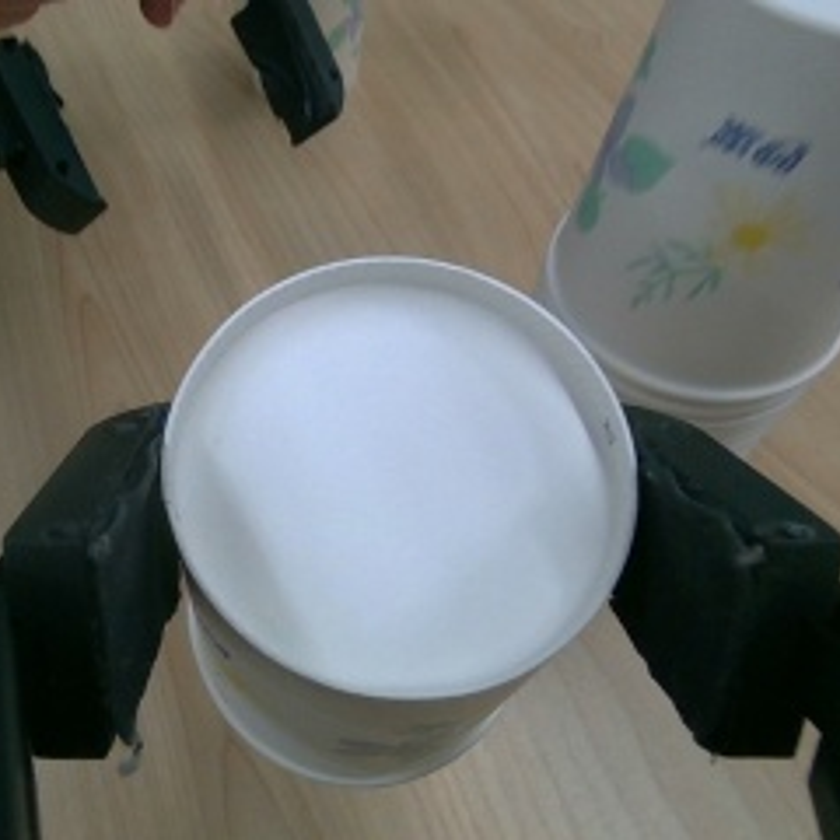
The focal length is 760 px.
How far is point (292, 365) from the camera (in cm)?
8.6
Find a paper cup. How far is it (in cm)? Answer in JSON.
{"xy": [400, 460], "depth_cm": 8.2}
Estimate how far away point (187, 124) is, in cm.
37.1
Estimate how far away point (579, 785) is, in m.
0.219
